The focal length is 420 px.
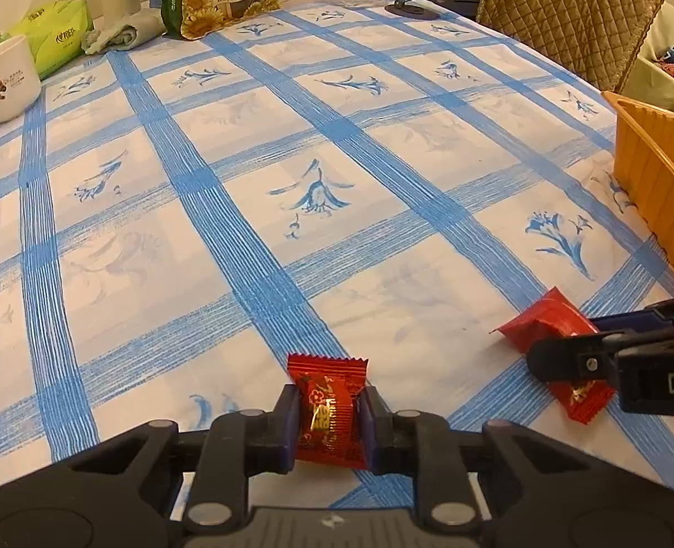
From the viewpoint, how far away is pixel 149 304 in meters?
0.20

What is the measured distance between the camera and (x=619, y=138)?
0.907 ft

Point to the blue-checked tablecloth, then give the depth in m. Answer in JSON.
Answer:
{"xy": [287, 193], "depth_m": 0.257}

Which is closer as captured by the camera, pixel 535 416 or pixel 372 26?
pixel 535 416

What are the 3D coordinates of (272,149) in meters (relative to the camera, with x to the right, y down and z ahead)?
(-0.046, -0.090, 0.287)

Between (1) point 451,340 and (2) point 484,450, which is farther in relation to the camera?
(1) point 451,340

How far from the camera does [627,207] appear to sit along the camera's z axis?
0.28 metres

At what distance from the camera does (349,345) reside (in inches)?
7.52

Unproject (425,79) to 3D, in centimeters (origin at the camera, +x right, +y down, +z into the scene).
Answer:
(8.8, -19.5, 38.0)

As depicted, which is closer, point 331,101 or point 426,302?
point 426,302

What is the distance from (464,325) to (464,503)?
0.15 m

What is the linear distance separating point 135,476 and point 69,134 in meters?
0.36

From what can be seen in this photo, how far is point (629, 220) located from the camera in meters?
0.27

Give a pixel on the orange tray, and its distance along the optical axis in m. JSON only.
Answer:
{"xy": [666, 193], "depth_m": 0.226}

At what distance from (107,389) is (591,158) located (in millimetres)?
401

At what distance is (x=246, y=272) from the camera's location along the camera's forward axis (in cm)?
21.6

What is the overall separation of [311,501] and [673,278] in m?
0.28

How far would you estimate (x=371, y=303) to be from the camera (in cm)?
20.7

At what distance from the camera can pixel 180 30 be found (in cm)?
43.9

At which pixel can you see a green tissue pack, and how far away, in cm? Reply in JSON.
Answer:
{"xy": [47, 36], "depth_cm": 38.3}

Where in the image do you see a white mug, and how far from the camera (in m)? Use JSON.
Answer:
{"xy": [3, 80], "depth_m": 0.305}
